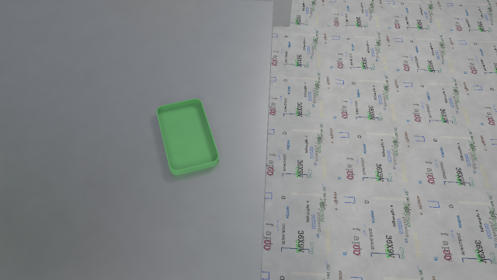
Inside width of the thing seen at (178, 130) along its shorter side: 4 inches
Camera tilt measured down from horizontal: 52°
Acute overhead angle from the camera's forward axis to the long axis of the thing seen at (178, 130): 17°
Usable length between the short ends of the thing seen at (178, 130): 7 inches
